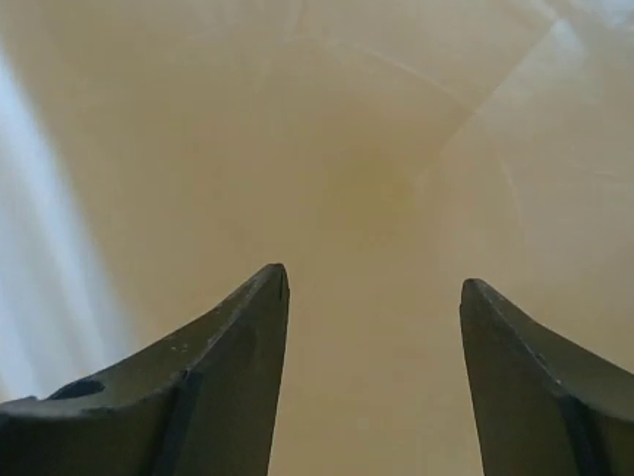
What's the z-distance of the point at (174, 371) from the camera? 87 millimetres, roughly.
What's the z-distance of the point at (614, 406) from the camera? 65 millimetres, roughly.
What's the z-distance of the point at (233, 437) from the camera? 101 millimetres, roughly.
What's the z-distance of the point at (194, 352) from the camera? 95 millimetres, roughly.
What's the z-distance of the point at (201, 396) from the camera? 83 millimetres, roughly.
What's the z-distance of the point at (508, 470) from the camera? 94 millimetres, roughly.
